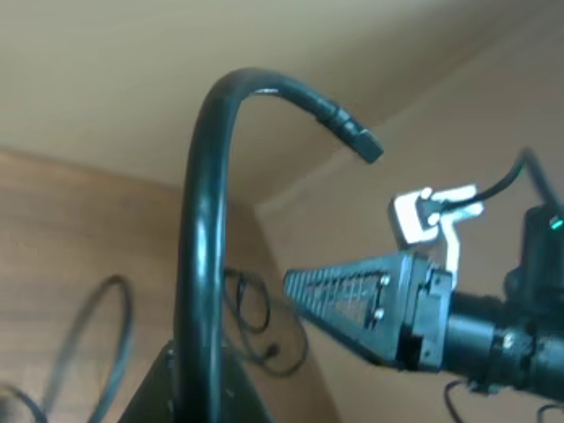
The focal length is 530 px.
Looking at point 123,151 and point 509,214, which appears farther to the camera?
point 509,214

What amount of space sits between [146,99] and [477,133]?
0.53 meters

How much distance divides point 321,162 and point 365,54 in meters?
0.27

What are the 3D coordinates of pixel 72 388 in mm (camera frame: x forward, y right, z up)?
(551, -227, -192)

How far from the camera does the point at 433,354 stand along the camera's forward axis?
331 mm

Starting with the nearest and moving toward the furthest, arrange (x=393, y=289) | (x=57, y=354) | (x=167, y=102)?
1. (x=393, y=289)
2. (x=57, y=354)
3. (x=167, y=102)

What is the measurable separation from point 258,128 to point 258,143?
0.04 m

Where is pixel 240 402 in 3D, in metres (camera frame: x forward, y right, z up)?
(0.072, -0.006, -0.026)

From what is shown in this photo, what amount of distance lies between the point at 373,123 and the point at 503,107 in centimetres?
20.6

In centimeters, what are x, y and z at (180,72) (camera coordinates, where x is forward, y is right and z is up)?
(65.4, -13.0, 17.8)

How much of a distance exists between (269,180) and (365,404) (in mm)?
420

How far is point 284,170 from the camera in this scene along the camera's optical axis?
0.99 meters

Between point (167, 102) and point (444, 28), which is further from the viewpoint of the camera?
point (444, 28)

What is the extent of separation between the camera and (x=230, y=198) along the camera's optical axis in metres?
1.01

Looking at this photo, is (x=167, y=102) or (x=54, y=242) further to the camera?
(x=167, y=102)

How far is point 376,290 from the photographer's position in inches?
13.16

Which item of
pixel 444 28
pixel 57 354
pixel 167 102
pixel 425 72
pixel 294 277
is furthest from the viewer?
pixel 425 72

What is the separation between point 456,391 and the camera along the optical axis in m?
0.84

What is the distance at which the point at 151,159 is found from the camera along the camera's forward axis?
79.4 cm

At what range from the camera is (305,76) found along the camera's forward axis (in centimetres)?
76.9

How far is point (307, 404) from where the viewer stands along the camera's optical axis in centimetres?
87.5

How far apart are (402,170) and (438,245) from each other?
1.865 feet

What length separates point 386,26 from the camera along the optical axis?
742mm
